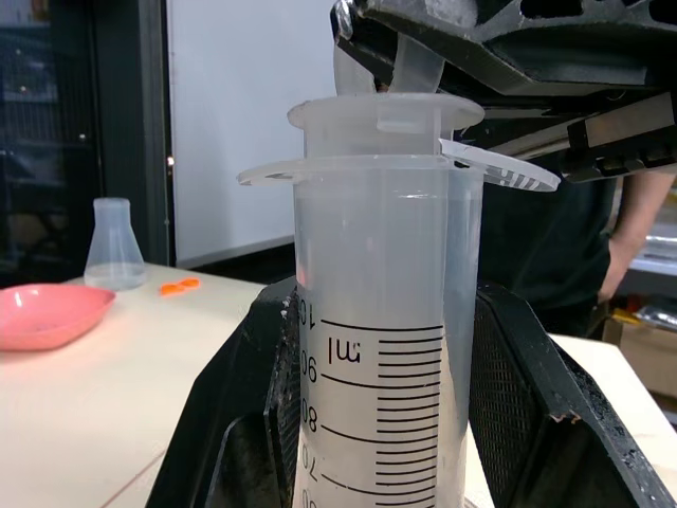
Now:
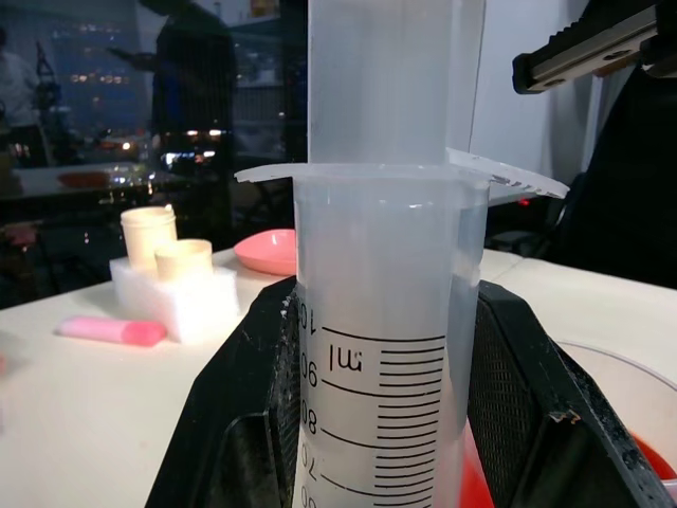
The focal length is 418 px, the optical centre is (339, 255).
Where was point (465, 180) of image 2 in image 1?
moved
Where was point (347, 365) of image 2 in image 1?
moved
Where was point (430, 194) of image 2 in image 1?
moved
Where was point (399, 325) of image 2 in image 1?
moved
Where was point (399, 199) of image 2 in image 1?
moved
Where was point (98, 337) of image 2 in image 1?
out of view
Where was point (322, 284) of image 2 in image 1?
moved
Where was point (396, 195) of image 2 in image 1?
moved
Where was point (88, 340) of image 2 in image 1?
out of view
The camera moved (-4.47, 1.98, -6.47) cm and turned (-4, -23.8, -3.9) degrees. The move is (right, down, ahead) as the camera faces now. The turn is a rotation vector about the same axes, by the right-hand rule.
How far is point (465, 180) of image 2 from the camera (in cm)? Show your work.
Same point in image 1: it moved, so can't triangulate
Depth ≈ 7.2 cm
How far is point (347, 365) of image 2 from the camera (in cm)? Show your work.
Same point in image 1: it moved, so can't triangulate
Depth ≈ 7.5 cm
